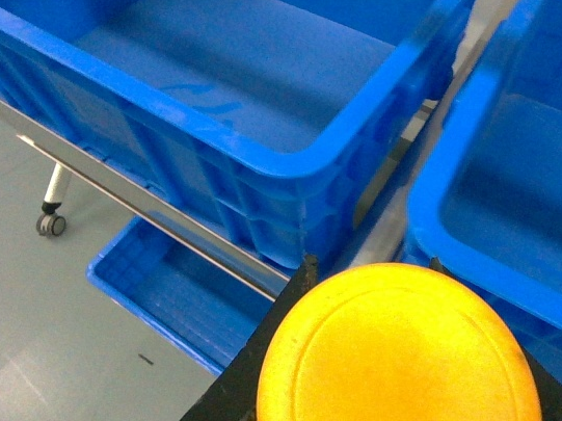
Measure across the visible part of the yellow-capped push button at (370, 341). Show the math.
Physical span ≈ 3.8 cm
Endpoints: (270, 341), (516, 341)
Span in the image = 516 - 270 = 246 px
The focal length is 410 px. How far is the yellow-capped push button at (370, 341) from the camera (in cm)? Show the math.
Depth = focal length * physical span / span in the image = 410 * 3.8 / 246 = 6.3 cm
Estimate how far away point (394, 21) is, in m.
0.473
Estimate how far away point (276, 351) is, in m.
0.062
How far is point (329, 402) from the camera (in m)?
0.062
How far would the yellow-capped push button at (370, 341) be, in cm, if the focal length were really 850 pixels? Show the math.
Depth = focal length * physical span / span in the image = 850 * 3.8 / 246 = 13.1 cm
